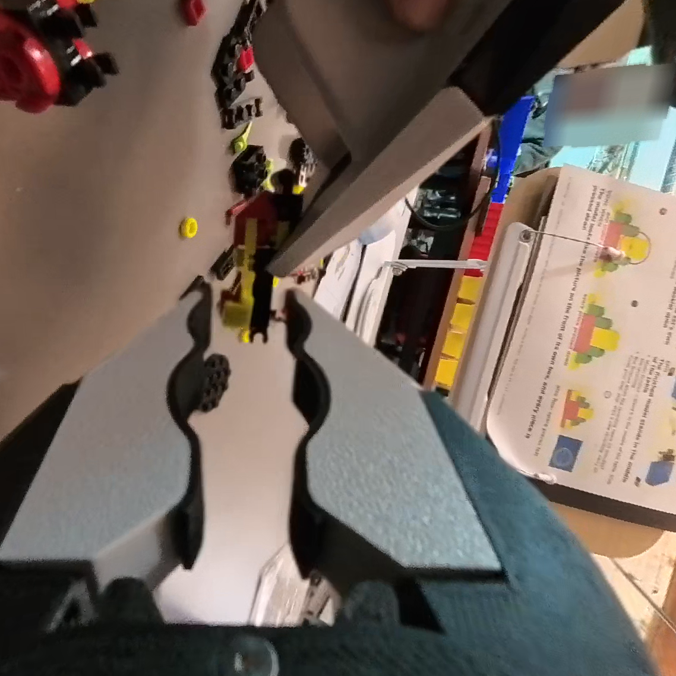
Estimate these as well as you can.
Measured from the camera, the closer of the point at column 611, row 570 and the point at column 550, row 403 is the point at column 550, row 403.
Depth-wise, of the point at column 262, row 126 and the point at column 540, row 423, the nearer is the point at column 262, row 126.
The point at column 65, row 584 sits 0.056 m from the camera.
